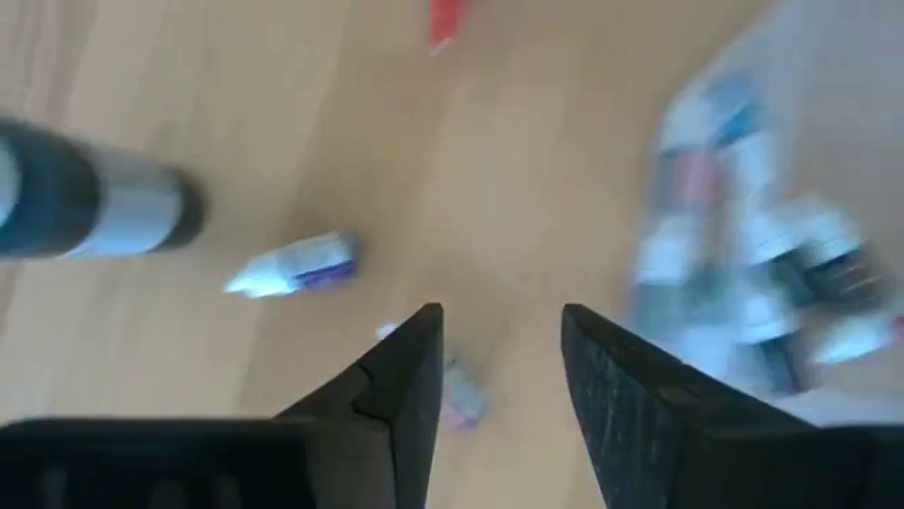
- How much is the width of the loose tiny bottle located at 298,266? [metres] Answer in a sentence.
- The estimated width of the loose tiny bottle located at 298,266 is 0.017 metres.
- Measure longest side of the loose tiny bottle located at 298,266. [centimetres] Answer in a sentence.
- The real-world length of the loose tiny bottle located at 298,266 comes to approximately 5.0 centimetres.
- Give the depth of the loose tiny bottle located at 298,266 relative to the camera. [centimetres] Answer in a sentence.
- The loose tiny bottle located at 298,266 has a depth from the camera of 16.1 centimetres.
